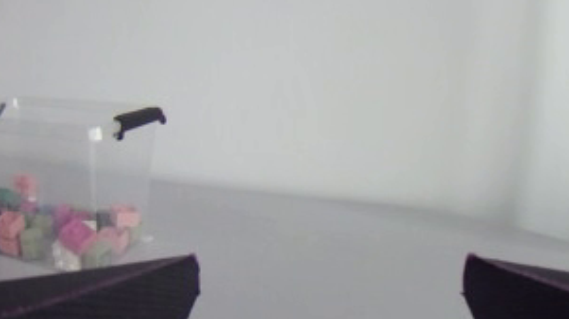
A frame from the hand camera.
- Work out how far the spot at pixel [382, 72] is from the camera's viewpoint.
- ~29.9 in
- Work out how far the spot at pixel [235, 176] is from the camera's viewpoint.
- ~32.8 in
- Work out how far the spot at pixel [454, 235] is from the camera's viewpoint.
- ~26.1 in
